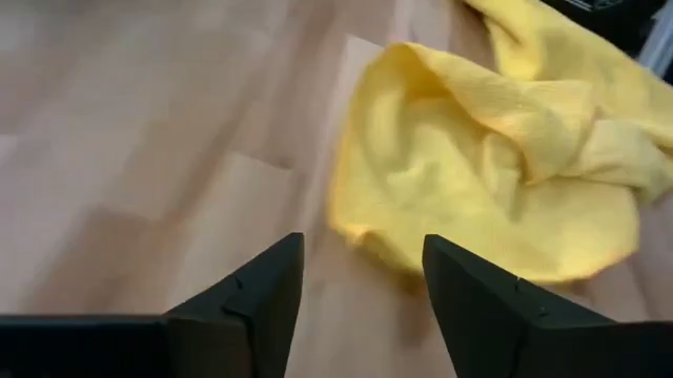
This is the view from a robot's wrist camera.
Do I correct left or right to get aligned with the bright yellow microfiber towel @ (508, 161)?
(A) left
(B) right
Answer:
(B)
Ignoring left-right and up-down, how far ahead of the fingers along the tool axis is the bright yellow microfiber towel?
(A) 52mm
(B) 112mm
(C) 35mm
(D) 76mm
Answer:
(B)
